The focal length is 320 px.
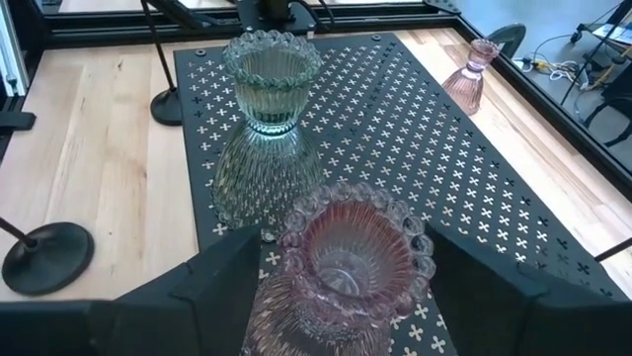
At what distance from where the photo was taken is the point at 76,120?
399mm

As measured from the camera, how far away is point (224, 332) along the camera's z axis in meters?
0.072

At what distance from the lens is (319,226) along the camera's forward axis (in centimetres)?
8.8

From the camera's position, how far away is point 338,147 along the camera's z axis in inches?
8.90

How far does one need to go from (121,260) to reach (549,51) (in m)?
3.040

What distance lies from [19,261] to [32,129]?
191 millimetres

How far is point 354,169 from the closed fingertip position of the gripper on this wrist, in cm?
10.9

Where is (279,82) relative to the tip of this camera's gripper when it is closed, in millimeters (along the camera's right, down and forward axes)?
(-23, -54, 8)

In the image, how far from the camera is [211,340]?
65 mm

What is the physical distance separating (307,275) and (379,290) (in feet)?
0.069

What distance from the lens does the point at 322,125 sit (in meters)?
0.239

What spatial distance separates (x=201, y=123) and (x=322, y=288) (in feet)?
0.602

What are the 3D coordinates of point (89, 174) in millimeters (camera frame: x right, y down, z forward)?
(-248, -6, 352)

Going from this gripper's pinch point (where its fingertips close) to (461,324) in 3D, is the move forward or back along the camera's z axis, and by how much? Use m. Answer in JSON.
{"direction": "back", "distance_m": 0.027}

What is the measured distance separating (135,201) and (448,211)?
30.5cm

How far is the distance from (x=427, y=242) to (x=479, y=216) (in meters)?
0.138

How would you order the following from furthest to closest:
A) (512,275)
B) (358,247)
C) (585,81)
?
1. (585,81)
2. (358,247)
3. (512,275)

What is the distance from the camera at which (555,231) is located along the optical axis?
197 millimetres

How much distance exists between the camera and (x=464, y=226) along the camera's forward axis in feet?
0.637

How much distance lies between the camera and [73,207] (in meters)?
0.326

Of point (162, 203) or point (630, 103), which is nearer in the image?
point (162, 203)

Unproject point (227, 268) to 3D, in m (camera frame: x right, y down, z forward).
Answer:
(-0.019, 0.020, 0.072)

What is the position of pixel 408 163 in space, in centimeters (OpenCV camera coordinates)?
(6.6, -1.1, 22.3)

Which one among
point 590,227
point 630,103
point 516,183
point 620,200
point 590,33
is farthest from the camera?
point 590,33

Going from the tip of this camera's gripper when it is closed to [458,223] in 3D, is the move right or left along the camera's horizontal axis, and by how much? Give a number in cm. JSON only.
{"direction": "right", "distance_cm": 7.8}

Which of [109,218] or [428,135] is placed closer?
[428,135]

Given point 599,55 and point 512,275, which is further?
point 599,55
